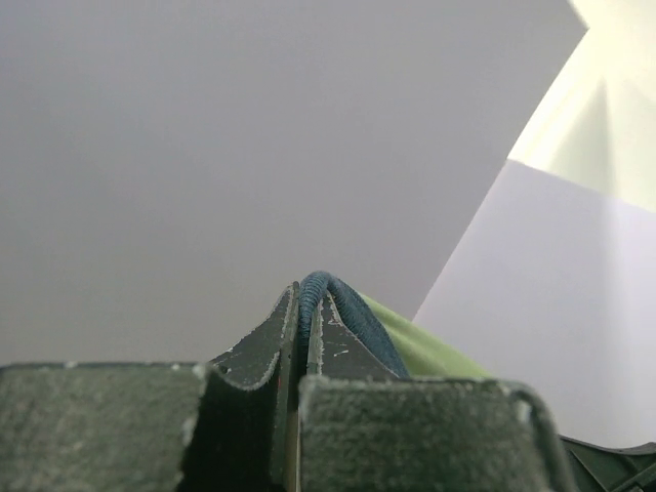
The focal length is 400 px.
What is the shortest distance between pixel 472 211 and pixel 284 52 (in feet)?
2.088

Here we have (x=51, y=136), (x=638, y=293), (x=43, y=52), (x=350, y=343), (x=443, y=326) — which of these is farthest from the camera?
(x=443, y=326)

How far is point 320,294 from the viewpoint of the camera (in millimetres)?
138

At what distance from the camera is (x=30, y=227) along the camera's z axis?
0.583m

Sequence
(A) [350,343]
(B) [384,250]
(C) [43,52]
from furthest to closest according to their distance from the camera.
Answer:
(B) [384,250], (C) [43,52], (A) [350,343]

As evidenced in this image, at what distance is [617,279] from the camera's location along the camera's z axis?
2.332 feet

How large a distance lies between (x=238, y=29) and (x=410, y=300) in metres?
0.764

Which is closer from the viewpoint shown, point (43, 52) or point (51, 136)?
point (43, 52)

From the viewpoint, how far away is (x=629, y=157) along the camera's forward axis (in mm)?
704

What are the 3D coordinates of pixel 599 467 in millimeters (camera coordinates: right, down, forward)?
(284, 229, 414)

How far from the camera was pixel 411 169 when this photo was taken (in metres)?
0.852

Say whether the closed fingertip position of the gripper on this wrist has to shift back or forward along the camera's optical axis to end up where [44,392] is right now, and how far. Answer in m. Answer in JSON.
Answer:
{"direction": "back", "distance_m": 0.117}

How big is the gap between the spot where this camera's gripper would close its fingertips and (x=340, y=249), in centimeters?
73.0

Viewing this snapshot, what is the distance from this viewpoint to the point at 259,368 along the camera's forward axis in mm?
77

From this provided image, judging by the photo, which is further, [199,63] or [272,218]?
[272,218]

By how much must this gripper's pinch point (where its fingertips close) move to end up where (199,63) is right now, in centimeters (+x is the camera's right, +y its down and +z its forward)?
(-18.2, -29.2, 43.9)

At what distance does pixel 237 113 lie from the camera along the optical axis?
0.645 m

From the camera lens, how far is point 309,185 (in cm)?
76.8

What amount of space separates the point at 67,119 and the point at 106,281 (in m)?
0.265

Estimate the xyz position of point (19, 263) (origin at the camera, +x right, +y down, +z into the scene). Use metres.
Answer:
(-0.463, 0.023, 0.599)

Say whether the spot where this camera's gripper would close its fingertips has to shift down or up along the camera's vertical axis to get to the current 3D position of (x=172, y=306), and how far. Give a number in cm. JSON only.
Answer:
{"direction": "down", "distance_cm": 9.2}

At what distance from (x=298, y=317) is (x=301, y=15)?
1.942 ft

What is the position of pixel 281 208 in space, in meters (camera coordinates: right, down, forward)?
(-0.086, -0.076, 0.767)

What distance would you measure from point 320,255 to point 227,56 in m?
0.424

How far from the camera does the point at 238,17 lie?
0.565m

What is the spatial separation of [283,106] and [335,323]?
0.627m
